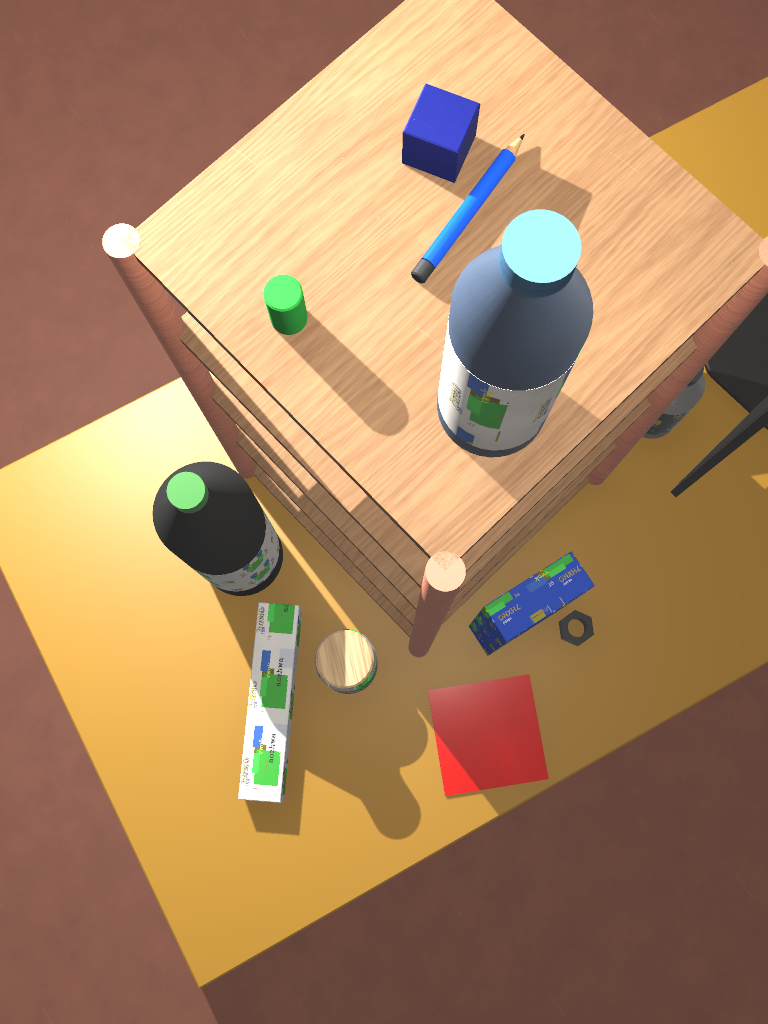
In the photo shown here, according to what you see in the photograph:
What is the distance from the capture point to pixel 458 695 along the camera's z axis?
106.4cm

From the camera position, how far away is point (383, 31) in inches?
24.48

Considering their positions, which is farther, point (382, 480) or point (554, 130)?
point (554, 130)

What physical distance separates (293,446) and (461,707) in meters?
0.458

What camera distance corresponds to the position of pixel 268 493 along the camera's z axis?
3.657ft

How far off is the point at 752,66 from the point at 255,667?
1630 millimetres

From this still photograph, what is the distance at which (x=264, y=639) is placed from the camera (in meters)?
1.042

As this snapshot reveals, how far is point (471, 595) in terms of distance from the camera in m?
1.084

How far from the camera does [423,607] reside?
2.168 feet

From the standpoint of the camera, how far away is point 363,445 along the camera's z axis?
1.864ft

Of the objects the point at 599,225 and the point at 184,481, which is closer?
the point at 599,225

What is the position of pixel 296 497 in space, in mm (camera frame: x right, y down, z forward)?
(-83, -14, 968)

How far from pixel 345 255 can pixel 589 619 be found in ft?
1.942

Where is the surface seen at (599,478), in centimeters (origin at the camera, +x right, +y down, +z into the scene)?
(22.9, -3.6, 108.5)

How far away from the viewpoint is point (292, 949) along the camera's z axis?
165.6 centimetres

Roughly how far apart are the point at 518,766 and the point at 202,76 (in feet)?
5.027
